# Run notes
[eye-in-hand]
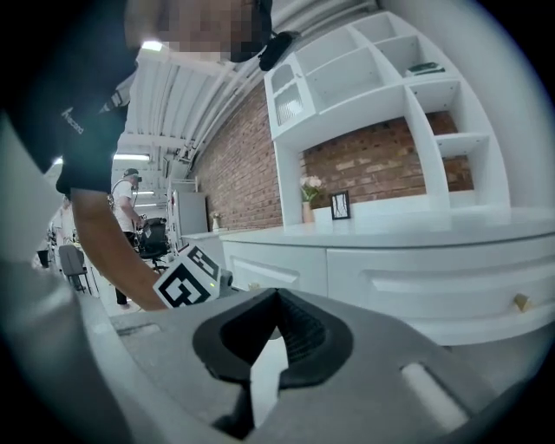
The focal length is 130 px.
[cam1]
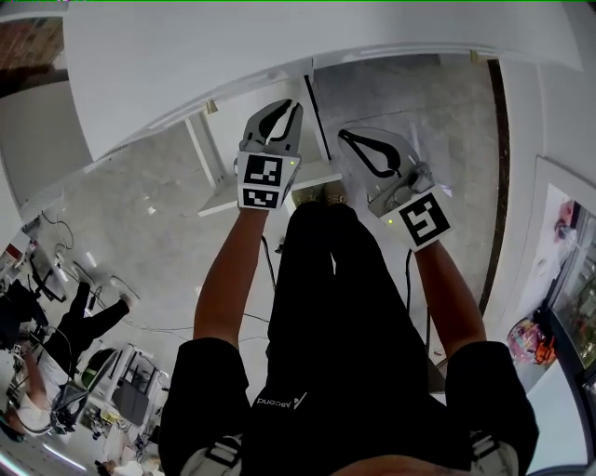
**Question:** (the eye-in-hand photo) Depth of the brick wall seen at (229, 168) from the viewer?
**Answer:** The depth is 174.5 cm.

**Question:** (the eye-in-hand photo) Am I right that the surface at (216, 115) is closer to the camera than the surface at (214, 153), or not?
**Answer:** Yes.

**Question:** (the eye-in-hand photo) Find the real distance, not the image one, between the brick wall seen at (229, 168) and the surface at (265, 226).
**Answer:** Looks like 108.3 cm.

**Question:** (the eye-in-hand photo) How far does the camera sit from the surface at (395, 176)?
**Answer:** 56.1 cm or so.

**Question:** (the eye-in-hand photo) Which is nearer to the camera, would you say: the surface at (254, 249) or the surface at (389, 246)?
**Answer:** It's the surface at (389, 246).

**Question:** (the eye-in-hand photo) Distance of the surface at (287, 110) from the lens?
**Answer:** Maybe 62.2 cm.

